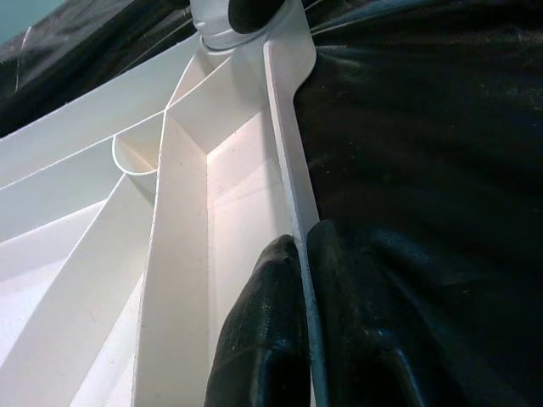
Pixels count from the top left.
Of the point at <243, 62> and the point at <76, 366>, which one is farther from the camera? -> The point at <243, 62>.
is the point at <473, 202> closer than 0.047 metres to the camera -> No.
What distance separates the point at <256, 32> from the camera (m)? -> Approx. 0.161 metres.
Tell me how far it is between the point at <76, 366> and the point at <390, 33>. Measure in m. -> Approx. 0.217 metres.
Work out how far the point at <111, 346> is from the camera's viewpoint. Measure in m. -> Approx. 0.145 metres.
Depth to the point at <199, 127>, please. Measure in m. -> Approx. 0.184 metres.
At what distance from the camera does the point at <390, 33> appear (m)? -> Approx. 0.183 metres.
